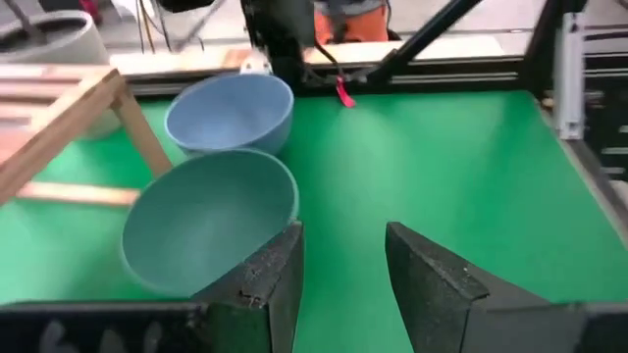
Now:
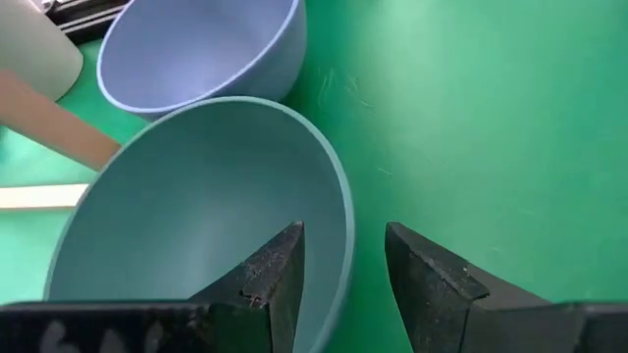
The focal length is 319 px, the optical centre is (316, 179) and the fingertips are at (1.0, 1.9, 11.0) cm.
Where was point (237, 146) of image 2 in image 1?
[242, 179]
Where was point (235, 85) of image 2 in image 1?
[251, 144]
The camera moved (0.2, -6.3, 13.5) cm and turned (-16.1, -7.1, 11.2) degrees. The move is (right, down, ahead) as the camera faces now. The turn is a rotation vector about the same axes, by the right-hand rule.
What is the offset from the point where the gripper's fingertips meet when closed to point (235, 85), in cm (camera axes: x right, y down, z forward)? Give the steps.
Match in image 1: (251, 144)
Lens distortion: small
With the camera's turn undone = (251, 144) rotated by (16.1, 7.1, -11.2) degrees = (274, 60)
Parallax in x = 274 - 235 = 39 px
Pixels from centre = 274 - 316 = -42 px
Depth = (focal length * move right - pixels from centre * move ahead) / parallax = (319 * 0.2 - (-42) * 13.5) / 39 = (63.8 - (-567)) / 39 = 630.8 / 39 = 16.2 cm
Right of the camera = (x - centre x) * depth / focal length = (235 - 316) * 16.2 / 319 = -4.1 cm
Down from the camera = (y - centre y) * depth / focal length = (85 - 179) * 16.2 / 319 = -4.8 cm
Offset = (right, down, depth) - fingertips = (-4.1, -4.8, 16.2) - (1.0, 1.9, 11.0) = (-5.1, -6.7, 5.2) cm
Between the fingers? no
